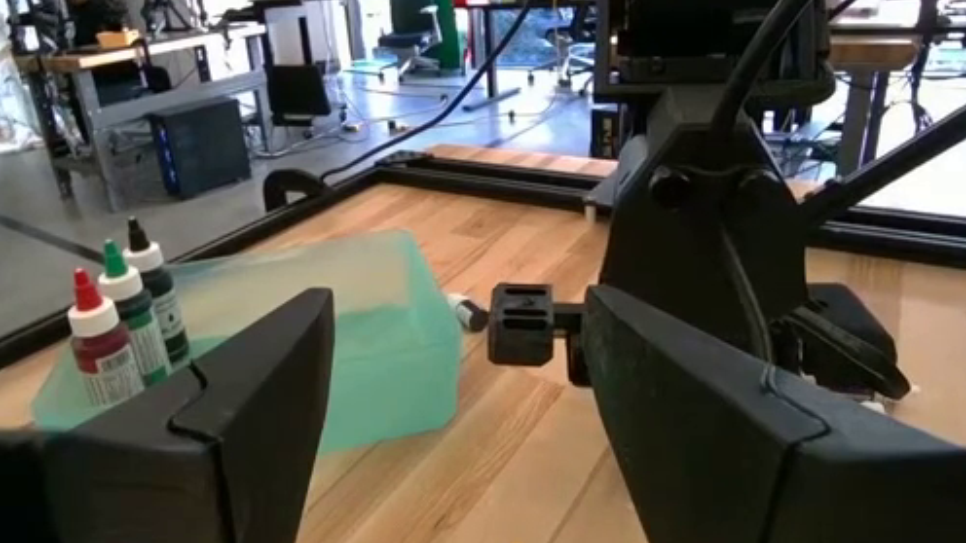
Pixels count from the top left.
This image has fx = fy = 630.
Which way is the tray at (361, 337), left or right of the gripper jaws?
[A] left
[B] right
A
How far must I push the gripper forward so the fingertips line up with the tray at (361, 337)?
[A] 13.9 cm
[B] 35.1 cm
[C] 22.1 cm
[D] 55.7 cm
B
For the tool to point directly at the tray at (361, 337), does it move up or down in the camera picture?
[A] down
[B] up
A
